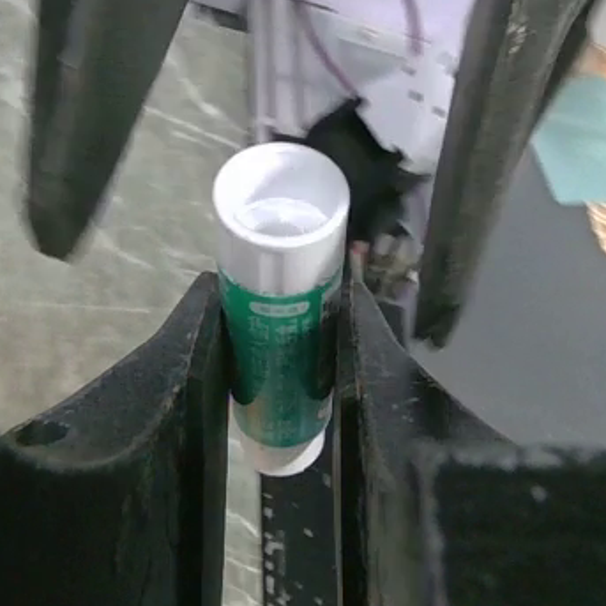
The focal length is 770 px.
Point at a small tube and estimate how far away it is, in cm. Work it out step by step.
Pixel: (280, 193)
Endpoints: (223, 309), (334, 309)
Span in the image = 334 - 223 = 111 px
True span ~ 1.7 cm
Depth = focal length * true span / span in the image = 770 * 1.7 / 111 = 11.8 cm
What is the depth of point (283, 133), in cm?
68.7
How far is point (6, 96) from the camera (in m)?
0.588
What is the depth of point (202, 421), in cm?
10.2
